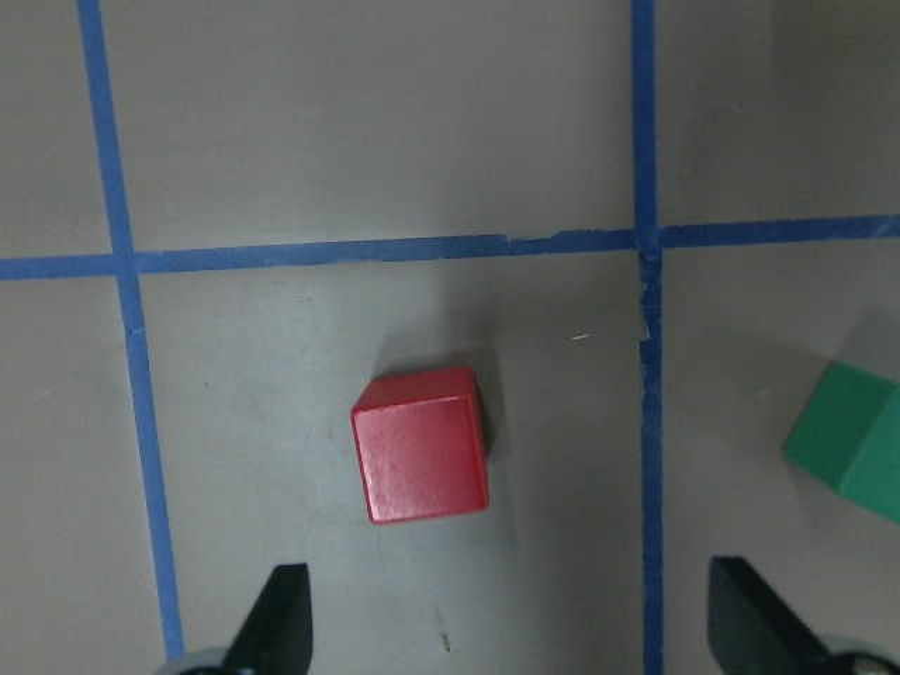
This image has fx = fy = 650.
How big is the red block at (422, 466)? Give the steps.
Physical size ≈ 6.3 cm
Endpoints: (409, 375), (430, 517)
Size in pixels = √((430 - 409)² + (517 - 375)²) = 144 px
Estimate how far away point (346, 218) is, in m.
0.29
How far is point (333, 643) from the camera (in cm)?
33.0
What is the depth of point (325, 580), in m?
0.32
